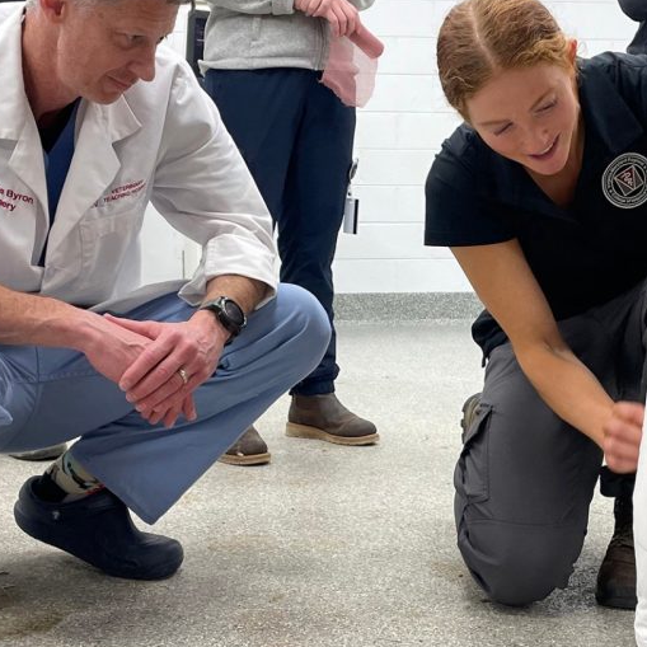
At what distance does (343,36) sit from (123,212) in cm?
89

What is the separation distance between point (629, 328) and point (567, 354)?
17 centimetres

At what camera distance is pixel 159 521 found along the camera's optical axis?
196 cm

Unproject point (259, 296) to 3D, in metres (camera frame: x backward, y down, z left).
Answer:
(-1.69, -0.04, 0.09)

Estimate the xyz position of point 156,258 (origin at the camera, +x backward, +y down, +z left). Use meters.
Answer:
(-3.99, -0.23, 0.58)

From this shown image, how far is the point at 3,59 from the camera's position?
1.50 m

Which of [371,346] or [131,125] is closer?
[131,125]

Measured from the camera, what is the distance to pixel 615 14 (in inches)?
181

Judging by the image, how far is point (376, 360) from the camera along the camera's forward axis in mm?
3668

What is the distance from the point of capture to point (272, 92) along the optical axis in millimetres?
2340

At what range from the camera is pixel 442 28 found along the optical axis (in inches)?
59.2

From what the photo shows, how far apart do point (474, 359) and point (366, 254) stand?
3.55 feet

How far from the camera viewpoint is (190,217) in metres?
1.78

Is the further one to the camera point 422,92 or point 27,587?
point 422,92

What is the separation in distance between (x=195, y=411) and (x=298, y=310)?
22cm

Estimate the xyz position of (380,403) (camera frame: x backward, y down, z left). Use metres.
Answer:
(-3.00, 0.21, -0.15)

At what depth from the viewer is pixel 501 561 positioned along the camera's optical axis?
154 cm

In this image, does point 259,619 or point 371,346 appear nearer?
point 259,619

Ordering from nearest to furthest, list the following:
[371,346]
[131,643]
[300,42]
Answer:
[131,643], [300,42], [371,346]

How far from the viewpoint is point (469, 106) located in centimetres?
146

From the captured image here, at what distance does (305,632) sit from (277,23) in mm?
1327

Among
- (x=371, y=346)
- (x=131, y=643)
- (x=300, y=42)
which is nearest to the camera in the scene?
(x=131, y=643)

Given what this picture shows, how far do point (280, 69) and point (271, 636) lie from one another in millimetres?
1271
